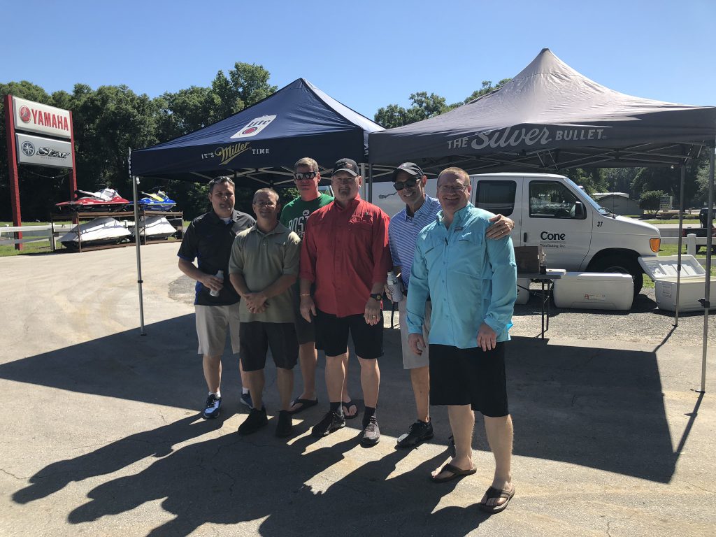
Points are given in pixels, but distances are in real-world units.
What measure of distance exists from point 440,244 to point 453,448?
1562 mm

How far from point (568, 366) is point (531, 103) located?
2878 millimetres

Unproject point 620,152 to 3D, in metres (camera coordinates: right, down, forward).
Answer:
(3.37, -1.50, 6.61)

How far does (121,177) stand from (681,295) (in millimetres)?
43388

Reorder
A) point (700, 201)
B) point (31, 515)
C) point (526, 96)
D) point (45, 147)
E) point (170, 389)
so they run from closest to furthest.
point (31, 515), point (170, 389), point (526, 96), point (45, 147), point (700, 201)

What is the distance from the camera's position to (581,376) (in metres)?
5.13

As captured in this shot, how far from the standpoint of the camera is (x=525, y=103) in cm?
573

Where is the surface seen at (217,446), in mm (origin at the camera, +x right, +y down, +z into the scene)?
(-1007, 1278, 3697)

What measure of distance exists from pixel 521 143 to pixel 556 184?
14.3 feet

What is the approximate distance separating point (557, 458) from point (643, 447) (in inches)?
25.7

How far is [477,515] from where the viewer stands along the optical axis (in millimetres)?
2775

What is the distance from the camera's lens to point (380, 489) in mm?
3072

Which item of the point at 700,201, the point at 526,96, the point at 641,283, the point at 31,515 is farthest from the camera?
the point at 700,201

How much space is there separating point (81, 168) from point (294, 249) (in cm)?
4275

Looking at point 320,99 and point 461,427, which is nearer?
point 461,427

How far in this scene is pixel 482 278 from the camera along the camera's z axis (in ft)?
9.07

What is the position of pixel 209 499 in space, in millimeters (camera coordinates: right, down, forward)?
(-865, 1345, 2996)

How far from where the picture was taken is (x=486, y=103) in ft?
20.7

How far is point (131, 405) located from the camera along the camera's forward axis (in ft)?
14.9

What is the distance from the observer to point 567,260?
891 centimetres

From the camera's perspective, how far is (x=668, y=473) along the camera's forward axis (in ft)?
10.6

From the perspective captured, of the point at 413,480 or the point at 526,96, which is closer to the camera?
the point at 413,480

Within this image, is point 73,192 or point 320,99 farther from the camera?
point 73,192
